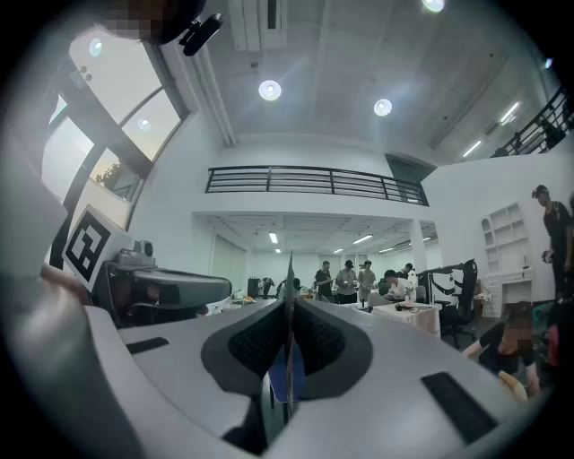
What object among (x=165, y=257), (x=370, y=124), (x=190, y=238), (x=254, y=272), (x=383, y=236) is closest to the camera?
(x=165, y=257)

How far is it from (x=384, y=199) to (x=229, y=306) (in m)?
6.21

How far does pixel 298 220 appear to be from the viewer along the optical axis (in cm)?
399.5

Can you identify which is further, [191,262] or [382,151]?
[382,151]

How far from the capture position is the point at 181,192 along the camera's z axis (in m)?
2.56

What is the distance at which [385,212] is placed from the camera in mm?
3041

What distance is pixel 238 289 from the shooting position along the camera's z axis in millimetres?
6470

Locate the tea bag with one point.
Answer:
(284, 372)

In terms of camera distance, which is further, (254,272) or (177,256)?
(254,272)

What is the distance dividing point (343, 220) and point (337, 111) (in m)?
3.51

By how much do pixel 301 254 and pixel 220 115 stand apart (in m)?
7.95

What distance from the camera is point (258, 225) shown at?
4649 mm

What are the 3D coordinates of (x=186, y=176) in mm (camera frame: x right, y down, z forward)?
(-2416, -1364, 2668)

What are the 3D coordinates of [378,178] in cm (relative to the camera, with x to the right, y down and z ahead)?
(284.1, -171.1, 365.0)

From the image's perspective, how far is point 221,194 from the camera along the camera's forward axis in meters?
3.10

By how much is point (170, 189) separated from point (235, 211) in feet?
4.87

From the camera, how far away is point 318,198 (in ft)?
10.13

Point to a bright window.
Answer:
(117,108)

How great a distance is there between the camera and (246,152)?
395.5cm
